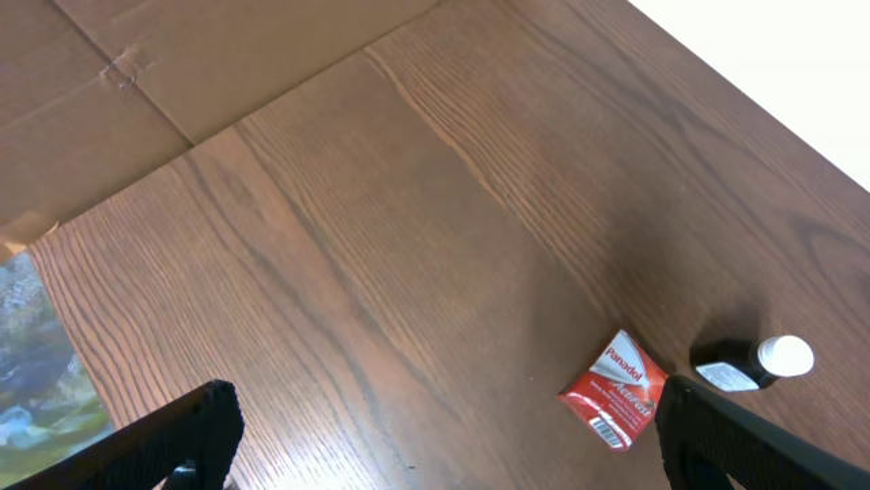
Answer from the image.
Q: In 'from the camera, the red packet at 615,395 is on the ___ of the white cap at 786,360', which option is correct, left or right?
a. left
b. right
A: a. left
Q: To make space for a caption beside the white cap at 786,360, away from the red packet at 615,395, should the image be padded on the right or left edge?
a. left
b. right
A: b. right
